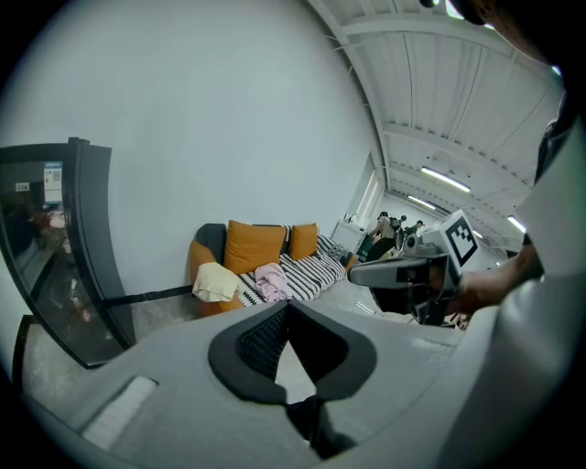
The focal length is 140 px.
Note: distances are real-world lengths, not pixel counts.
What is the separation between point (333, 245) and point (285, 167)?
1.195m

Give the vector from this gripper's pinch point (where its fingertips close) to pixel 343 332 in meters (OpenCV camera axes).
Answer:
(0.018, -0.005, -0.054)

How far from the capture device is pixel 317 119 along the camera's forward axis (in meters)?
1.119

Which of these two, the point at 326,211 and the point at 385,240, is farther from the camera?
the point at 385,240

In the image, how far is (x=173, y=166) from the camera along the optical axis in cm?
56.9

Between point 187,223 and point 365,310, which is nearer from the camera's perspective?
point 187,223

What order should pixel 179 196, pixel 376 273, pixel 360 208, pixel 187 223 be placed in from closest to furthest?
pixel 376 273
pixel 179 196
pixel 187 223
pixel 360 208

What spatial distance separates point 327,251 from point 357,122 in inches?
77.39

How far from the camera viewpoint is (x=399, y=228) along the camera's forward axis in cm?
221.9

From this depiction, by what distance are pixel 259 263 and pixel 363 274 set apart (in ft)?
3.020

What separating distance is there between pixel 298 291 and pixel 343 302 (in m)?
1.006

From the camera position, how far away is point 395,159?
122.33 inches

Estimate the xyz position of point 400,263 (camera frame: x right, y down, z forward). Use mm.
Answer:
(144, 41, 149)

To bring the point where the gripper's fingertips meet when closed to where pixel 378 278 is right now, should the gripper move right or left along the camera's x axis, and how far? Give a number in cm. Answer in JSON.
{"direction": "right", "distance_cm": 10.6}

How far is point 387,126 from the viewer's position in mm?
1877

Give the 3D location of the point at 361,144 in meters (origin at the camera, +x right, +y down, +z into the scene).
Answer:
(1.224, -1.489, 1.978)

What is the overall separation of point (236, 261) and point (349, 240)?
86.25 inches

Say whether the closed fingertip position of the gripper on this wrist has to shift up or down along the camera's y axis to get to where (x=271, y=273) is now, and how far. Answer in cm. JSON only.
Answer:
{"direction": "down", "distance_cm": 22.2}

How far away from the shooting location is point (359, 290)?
6.416ft

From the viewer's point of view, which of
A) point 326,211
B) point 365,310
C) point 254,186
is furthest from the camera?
point 326,211

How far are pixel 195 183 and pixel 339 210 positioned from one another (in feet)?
7.364

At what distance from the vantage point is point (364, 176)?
3.085m

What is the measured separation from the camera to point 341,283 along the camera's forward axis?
6.584 feet

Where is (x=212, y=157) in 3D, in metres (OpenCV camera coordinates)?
(-0.452, -0.444, 0.707)

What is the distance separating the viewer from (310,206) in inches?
66.32

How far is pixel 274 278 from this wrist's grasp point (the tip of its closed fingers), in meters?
0.765
